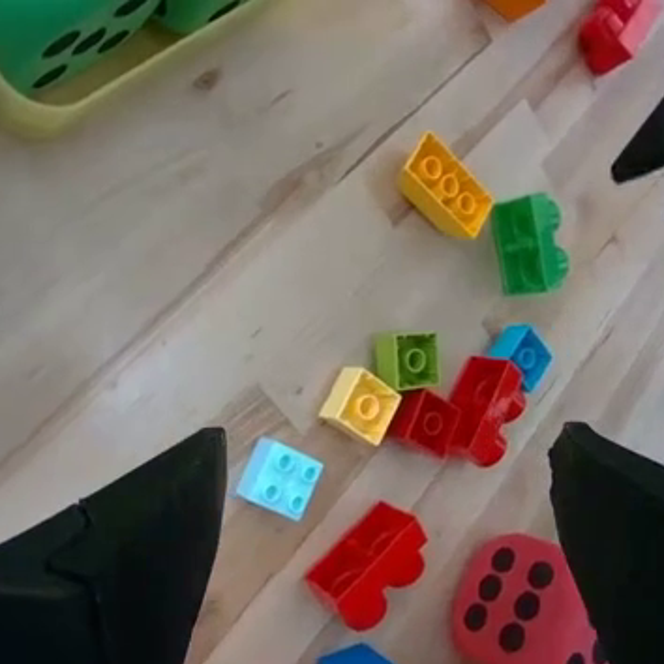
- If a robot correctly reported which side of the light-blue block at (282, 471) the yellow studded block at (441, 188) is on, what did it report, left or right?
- Right.
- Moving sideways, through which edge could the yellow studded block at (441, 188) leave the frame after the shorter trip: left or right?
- Right.
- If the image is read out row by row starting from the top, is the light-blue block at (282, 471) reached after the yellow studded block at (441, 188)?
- Yes.
